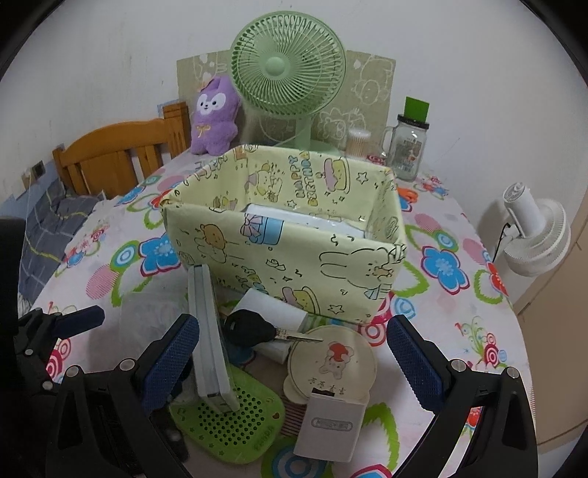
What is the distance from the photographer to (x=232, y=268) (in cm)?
18.6

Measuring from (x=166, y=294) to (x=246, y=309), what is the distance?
4.06 inches

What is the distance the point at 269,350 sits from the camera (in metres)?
0.160

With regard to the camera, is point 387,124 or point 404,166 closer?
point 404,166

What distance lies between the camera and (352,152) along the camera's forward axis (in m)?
0.485

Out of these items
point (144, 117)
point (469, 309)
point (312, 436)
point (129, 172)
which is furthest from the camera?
point (129, 172)

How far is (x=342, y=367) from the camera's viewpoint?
160mm

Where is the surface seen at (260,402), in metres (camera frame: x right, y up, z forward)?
(-0.024, -0.111, 0.140)

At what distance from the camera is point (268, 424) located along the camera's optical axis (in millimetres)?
126

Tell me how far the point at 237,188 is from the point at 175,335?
229 millimetres

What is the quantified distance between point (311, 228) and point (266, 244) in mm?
33

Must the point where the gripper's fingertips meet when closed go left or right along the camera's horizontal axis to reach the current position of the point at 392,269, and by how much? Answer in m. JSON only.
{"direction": "right", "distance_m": 0.064}

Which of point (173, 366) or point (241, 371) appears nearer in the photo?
point (173, 366)

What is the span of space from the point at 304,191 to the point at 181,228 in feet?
0.533

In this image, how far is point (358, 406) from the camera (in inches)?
4.57

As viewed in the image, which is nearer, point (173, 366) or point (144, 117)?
point (173, 366)

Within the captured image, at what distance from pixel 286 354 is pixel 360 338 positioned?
0.066 meters

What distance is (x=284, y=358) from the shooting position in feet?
0.525

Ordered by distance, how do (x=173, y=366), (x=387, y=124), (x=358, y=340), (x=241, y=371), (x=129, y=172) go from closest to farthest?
(x=173, y=366) → (x=241, y=371) → (x=358, y=340) → (x=387, y=124) → (x=129, y=172)

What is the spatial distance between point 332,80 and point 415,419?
17.43 inches

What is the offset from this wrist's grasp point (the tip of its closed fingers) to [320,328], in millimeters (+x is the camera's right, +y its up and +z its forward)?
(23, -29, 57)

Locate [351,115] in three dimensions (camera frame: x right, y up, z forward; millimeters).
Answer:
(151, 351, 491)

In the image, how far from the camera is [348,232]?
277 millimetres

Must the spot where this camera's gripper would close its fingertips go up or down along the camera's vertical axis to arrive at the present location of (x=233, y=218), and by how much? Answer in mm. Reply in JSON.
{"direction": "up", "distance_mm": 59}

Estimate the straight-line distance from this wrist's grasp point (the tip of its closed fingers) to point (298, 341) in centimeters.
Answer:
5.7

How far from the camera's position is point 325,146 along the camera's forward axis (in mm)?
496

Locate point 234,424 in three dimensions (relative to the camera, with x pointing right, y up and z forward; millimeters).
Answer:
(-41, -124, 124)
